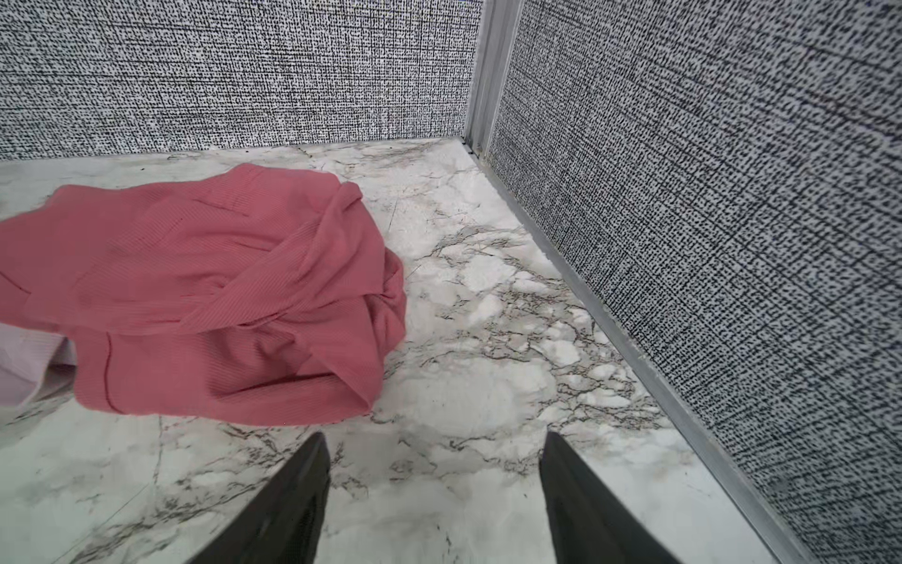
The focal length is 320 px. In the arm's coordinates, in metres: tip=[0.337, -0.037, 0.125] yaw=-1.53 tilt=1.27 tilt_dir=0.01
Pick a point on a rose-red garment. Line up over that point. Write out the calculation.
Rose-red garment: pixel (221, 290)
Where the gripper would land: (413, 529)
Error right in the image ≈ -0.112 m
Error up in the image ≈ 0.083 m
Image right, in the arm's axes = (cos(yaw), sin(yaw)) = (cos(-1.53), sin(-1.53)) = (0.041, -0.999)
Image up, in the arm's axes = (-sin(yaw), cos(yaw)) = (0.999, 0.041)
Move = error right × image right + error up × image up = -0.112 × (0.041, -0.999) + 0.083 × (0.999, 0.041) = (0.078, 0.115) m
New position = tip + move = (0.337, -0.037) + (0.078, 0.115) = (0.415, 0.078) m
Distance to move = √(0.078² + 0.115²) = 0.139 m
Lined up already (within 0.02 m)? 0.139 ≥ 0.02, so no
